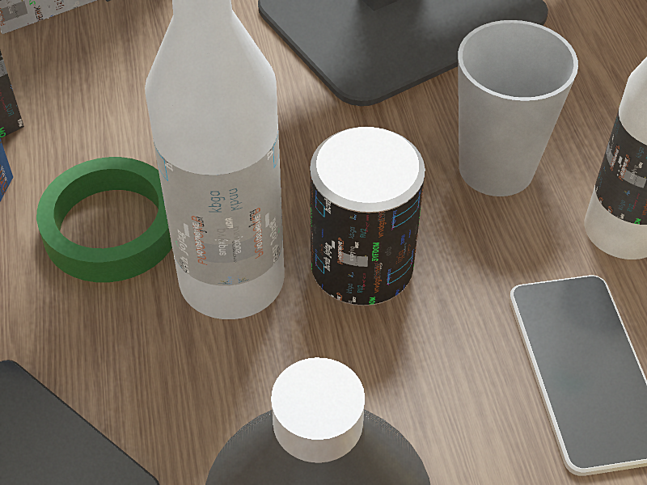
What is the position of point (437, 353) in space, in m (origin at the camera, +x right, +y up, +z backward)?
(0.077, -0.076, -0.713)

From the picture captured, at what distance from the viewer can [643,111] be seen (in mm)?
662

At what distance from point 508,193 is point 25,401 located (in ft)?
1.25

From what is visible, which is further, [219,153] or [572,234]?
[572,234]

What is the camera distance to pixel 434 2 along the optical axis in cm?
92.9

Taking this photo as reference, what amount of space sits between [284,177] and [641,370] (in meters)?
0.30

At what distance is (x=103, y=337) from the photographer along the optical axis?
72.0 centimetres

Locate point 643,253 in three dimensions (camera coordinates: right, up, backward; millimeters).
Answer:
(232, -8, -759)

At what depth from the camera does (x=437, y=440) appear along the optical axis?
0.67 meters

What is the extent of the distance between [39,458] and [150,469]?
6.9cm

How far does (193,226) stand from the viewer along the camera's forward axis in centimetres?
65.5

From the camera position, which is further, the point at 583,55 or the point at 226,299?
the point at 583,55

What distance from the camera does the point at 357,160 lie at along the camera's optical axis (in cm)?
67.4

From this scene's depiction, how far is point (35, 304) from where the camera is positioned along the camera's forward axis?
0.74 metres

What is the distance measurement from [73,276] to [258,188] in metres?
0.19

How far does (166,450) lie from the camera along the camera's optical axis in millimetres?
667

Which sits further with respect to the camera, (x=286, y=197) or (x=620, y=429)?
(x=286, y=197)

